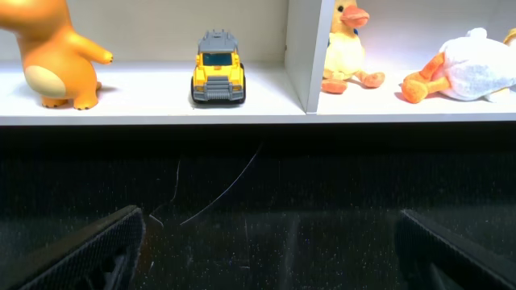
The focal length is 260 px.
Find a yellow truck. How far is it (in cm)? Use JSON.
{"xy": [218, 85], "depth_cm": 28.2}
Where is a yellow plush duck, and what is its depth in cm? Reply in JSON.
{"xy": [344, 51], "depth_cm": 33.6}
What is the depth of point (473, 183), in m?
0.347
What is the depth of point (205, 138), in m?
0.426
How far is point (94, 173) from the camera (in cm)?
35.1
